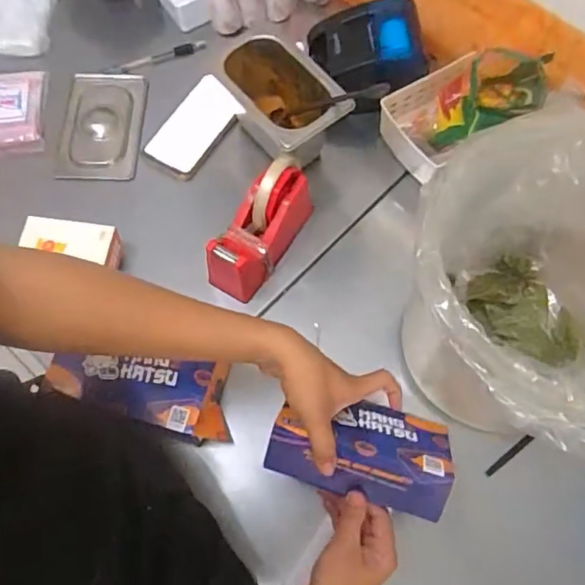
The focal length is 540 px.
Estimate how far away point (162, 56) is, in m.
0.807
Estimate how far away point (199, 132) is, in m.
0.752
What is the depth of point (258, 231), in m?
0.629
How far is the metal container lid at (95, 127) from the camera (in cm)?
76.7
